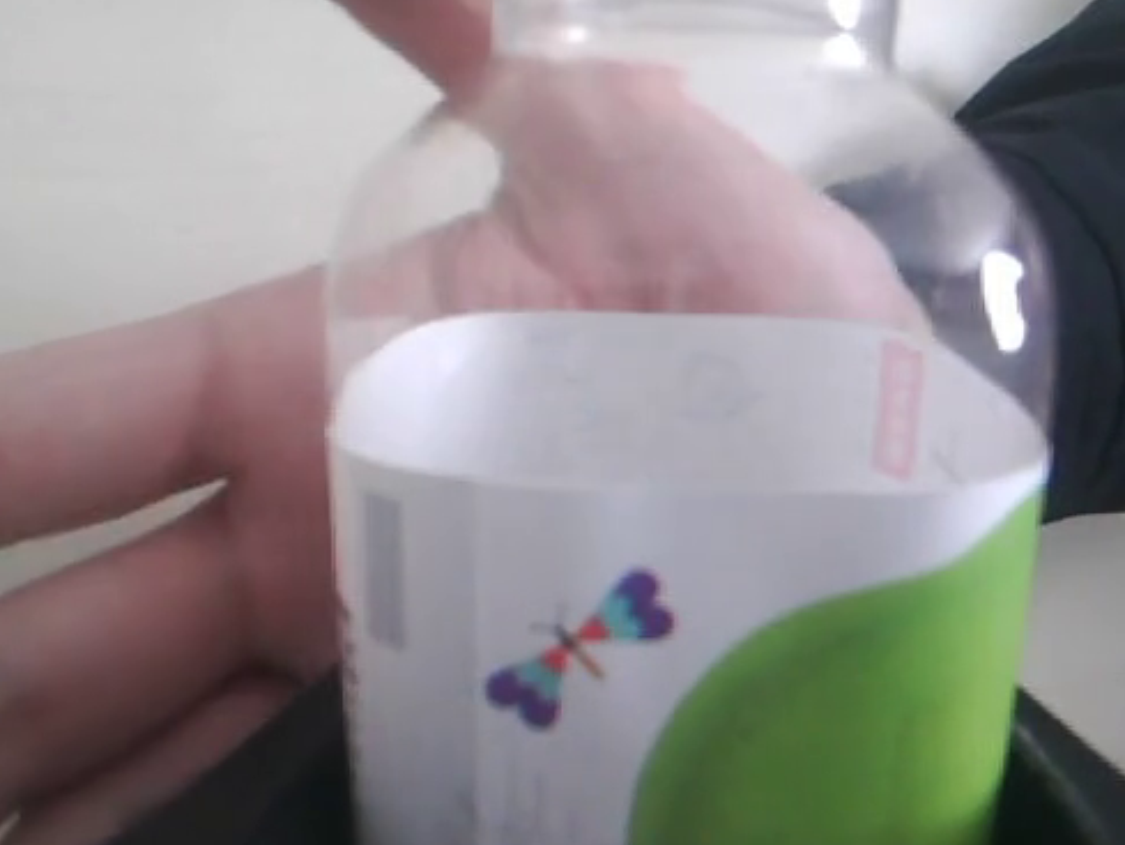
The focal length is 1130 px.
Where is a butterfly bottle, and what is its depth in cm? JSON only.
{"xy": [691, 302], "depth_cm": 7.9}
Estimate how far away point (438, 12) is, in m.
0.126
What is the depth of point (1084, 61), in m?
0.273
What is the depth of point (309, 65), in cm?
23.0
